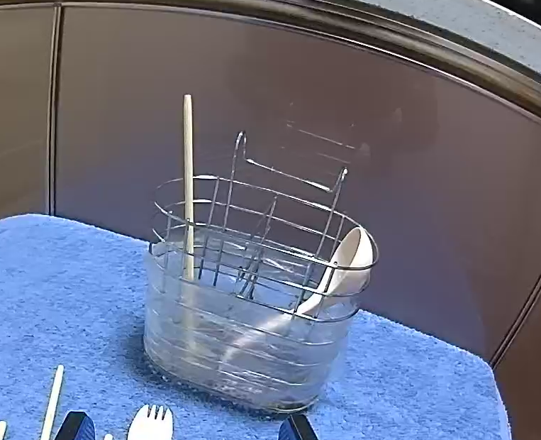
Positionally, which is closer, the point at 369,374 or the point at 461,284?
the point at 369,374

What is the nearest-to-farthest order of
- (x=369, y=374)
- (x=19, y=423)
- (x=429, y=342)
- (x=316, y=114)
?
(x=19, y=423)
(x=369, y=374)
(x=316, y=114)
(x=429, y=342)

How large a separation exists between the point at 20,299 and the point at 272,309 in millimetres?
232

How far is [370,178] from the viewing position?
40.4 cm

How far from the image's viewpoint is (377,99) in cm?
37.6

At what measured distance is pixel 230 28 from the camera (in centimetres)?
37.9

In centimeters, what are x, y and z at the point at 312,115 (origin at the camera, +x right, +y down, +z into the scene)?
(4.0, -9.7, 39.5)

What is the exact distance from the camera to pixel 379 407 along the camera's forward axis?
0.326m

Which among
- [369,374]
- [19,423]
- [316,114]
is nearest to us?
[19,423]

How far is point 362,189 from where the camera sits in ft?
1.341

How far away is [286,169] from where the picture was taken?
1.374 feet

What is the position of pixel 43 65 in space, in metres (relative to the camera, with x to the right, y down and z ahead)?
(-0.241, -0.187, 0.425)

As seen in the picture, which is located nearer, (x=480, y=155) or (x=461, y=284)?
(x=480, y=155)

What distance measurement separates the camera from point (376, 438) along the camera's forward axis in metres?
0.295

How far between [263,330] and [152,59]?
288 mm

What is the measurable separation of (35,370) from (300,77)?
0.329m

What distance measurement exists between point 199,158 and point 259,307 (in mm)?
211

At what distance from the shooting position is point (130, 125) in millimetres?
434

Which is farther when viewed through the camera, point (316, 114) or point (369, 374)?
point (316, 114)

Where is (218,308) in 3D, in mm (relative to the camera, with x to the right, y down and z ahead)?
(-33, 56, 272)

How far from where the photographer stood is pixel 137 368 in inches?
11.88

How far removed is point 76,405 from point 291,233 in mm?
264

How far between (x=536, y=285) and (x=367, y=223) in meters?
0.196
